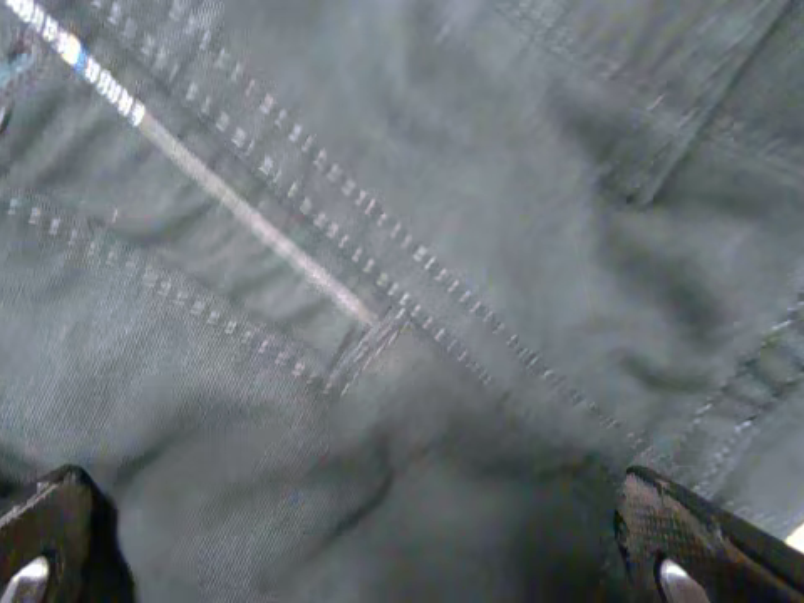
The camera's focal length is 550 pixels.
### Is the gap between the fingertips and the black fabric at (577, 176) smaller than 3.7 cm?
no

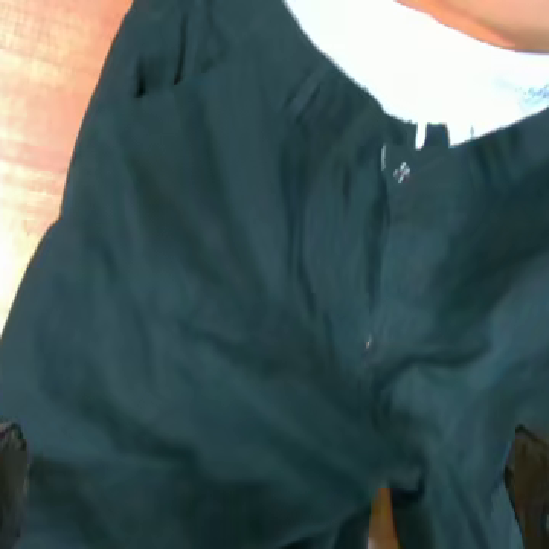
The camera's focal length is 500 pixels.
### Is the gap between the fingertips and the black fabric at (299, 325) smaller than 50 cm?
yes

